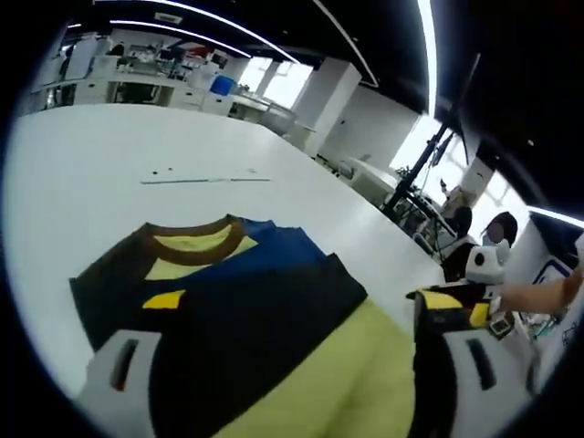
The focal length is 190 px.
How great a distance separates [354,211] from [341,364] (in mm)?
465

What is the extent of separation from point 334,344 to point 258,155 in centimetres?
53.3

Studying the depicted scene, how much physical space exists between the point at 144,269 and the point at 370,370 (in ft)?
0.864

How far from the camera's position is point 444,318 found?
2.40 inches

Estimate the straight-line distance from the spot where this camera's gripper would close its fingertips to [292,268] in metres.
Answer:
0.120

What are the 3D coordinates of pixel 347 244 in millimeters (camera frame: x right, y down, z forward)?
(95, 64, 382)

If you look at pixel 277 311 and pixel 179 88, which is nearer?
pixel 277 311

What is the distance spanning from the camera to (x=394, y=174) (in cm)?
425.1

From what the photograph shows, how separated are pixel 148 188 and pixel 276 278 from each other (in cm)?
23.1

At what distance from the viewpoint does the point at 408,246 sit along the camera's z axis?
0.571 metres

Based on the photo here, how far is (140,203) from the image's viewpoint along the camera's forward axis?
0.192 meters

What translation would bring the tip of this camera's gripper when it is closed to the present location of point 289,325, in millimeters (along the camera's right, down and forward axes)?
(-9, 64, 46)

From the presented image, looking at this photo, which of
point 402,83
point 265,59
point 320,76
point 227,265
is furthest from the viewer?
point 265,59

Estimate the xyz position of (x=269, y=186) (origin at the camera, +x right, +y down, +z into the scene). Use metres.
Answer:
(-0.070, -0.059, 0.425)

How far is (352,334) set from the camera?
0.636 ft

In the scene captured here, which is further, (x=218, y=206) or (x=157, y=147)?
(x=157, y=147)

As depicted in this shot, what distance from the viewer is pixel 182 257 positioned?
0.559ft

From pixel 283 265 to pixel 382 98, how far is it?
17.765 ft

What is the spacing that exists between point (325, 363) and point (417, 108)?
17.539 ft

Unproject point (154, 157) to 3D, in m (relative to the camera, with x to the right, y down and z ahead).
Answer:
(-0.287, -0.108, 0.285)

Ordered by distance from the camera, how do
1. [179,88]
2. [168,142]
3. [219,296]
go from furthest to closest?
[179,88] > [168,142] > [219,296]

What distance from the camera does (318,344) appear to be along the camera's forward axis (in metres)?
0.166

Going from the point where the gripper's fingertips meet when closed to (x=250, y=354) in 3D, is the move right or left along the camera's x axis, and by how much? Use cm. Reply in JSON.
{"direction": "left", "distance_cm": 4.0}

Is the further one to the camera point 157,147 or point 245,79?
point 245,79

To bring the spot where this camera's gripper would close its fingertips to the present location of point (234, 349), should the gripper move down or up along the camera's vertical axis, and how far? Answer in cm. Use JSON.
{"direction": "down", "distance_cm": 6.4}

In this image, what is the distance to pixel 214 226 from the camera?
234mm

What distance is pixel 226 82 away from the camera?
1.912 metres
